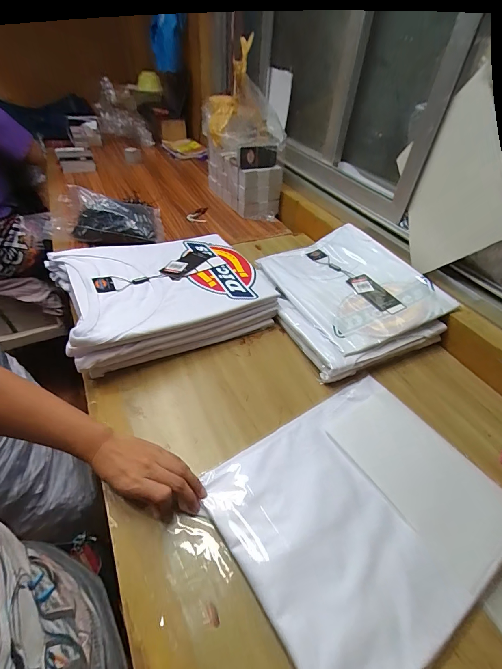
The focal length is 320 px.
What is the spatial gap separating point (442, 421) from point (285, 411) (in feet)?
0.848

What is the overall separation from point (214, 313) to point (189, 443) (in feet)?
0.690

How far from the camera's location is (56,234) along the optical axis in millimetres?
801

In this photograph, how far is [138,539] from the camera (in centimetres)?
35.2

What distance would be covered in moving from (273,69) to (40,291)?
1.068 meters

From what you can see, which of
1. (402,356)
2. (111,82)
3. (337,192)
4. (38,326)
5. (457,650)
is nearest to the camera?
(457,650)

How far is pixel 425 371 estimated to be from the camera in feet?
1.844

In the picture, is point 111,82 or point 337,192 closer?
point 337,192

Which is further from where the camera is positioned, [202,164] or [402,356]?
[202,164]

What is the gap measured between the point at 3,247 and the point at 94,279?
70.9cm

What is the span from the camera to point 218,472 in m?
0.399

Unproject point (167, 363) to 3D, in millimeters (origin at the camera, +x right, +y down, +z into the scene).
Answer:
(-138, 48, 526)

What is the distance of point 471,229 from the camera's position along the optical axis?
0.548 meters

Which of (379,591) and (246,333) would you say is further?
(246,333)

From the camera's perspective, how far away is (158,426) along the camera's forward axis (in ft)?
1.462

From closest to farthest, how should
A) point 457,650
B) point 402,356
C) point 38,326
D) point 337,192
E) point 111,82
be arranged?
point 457,650, point 402,356, point 337,192, point 38,326, point 111,82

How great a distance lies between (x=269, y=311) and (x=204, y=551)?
0.383m

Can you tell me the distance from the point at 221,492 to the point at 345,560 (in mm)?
149

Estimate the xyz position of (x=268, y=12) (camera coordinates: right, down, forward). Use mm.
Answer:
(51, -954, 941)

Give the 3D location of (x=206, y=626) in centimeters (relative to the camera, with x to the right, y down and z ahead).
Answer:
(-4.3, 28.1, 30.5)

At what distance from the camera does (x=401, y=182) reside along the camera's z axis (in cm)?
67.4

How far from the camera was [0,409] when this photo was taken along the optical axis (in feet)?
1.098

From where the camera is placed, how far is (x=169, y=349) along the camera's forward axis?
52.3cm
